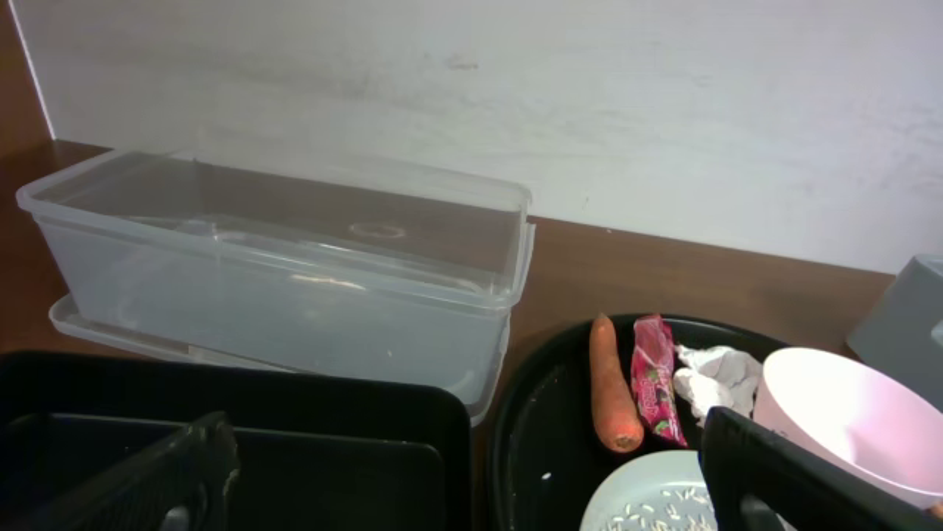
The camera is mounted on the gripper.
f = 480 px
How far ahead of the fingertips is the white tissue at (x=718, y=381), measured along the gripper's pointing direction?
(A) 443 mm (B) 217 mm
B
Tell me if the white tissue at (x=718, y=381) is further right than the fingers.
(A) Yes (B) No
A
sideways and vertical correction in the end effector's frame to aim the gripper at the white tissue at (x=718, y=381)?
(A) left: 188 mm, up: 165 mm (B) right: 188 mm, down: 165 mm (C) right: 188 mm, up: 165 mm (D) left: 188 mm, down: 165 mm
B
